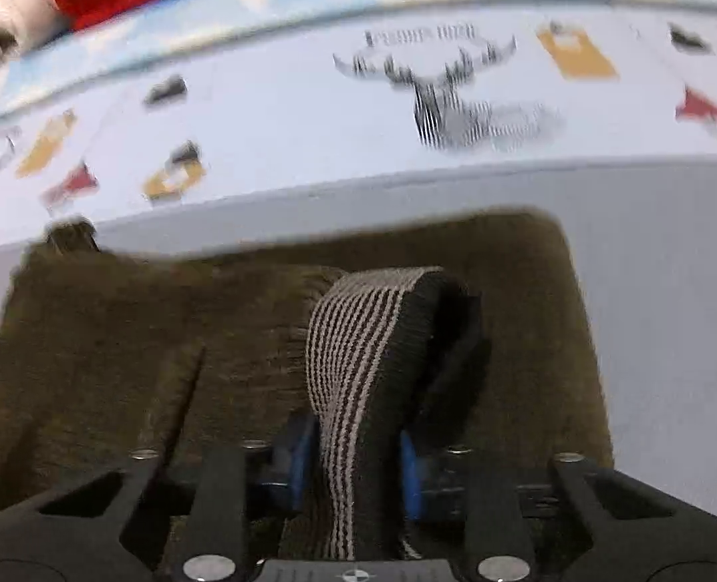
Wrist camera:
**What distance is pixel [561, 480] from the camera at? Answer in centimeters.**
8.0

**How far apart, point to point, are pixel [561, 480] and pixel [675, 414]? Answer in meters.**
0.179

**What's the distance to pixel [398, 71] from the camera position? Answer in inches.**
17.6

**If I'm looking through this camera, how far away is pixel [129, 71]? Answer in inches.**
23.2

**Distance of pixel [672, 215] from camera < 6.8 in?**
no

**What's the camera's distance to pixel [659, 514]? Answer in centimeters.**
6.6

